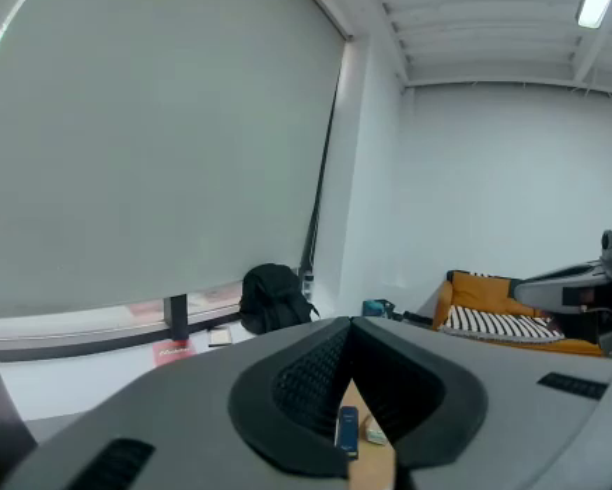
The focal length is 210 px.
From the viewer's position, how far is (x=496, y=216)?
4.772 feet

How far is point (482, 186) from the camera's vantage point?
151.4cm

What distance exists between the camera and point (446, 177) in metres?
1.73

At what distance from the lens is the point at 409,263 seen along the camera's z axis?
2.02 metres

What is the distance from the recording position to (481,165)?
149.8 centimetres

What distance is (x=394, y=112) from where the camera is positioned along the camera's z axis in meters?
1.74

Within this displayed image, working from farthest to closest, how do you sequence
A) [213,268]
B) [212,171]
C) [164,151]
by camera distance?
[213,268] > [212,171] > [164,151]

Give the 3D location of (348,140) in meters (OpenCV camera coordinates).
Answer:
(0.273, -0.721, 1.323)

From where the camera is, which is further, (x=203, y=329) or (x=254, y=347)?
(x=203, y=329)

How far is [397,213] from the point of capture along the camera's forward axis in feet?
6.78

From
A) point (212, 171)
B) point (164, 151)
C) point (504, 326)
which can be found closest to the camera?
point (164, 151)

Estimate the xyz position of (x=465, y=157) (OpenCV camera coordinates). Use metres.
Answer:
(1.551, -0.847, 1.583)

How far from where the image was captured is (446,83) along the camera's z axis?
1.59m

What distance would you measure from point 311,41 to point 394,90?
114.1 cm

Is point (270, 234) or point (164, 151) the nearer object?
point (164, 151)

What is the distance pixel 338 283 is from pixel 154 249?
41.65 inches

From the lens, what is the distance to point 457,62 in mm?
1348

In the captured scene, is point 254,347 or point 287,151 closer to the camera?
point 254,347

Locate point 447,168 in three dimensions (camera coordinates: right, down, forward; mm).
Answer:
(1396, -750, 1709)

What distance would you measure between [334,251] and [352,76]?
1334 mm

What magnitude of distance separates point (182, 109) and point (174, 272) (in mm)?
617

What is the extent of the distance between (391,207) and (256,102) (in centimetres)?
160.4

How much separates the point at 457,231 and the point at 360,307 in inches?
46.50
